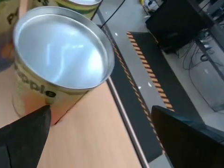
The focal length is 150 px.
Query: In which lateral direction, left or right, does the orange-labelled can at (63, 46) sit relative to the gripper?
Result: left
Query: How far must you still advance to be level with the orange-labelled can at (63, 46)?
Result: 13 mm
